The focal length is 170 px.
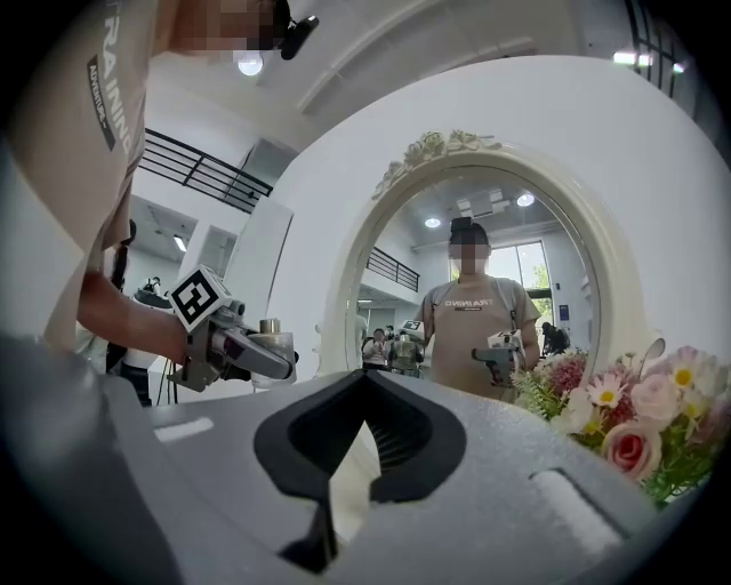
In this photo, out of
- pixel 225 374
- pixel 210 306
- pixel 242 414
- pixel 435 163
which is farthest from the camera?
pixel 435 163

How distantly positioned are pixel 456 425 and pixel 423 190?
42.8cm

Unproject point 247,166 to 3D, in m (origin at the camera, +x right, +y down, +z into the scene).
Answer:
(-2.479, -2.593, 2.739)

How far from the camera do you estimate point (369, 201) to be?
1.326ft

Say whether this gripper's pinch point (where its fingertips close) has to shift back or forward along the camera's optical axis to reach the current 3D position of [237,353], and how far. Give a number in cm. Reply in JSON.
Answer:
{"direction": "forward", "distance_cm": 6.3}

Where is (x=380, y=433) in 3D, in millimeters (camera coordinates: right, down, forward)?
(9, 82, 82)

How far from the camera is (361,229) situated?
16.09 inches

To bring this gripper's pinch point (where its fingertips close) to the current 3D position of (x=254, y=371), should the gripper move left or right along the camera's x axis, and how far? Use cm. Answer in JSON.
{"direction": "left", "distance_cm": 12.7}

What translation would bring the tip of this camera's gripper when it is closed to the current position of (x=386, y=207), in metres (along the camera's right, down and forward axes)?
(0.058, -0.255, 0.290)

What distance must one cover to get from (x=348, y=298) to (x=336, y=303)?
0.107 feet

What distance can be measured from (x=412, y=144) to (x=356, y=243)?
0.27 metres

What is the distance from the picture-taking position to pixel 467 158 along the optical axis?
0.25 metres

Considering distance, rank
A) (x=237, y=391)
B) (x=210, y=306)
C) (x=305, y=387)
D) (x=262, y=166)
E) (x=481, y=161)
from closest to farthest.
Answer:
(x=305, y=387), (x=210, y=306), (x=481, y=161), (x=237, y=391), (x=262, y=166)

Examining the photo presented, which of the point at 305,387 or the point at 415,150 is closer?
the point at 305,387

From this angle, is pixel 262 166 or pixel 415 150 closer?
pixel 415 150

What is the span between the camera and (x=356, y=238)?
1.353 feet

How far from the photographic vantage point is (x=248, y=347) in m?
0.17

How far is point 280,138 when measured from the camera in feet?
9.57

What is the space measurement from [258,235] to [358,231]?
33.30 inches

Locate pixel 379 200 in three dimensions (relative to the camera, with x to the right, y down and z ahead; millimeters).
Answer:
(33, -214, 385)

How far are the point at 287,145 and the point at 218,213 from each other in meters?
2.25

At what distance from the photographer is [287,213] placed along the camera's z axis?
1075 mm

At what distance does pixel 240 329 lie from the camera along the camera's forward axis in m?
0.21

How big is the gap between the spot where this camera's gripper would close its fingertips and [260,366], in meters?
0.14

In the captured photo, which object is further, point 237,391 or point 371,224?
point 237,391

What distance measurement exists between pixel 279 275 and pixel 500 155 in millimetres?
1038

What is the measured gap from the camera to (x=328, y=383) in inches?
3.35
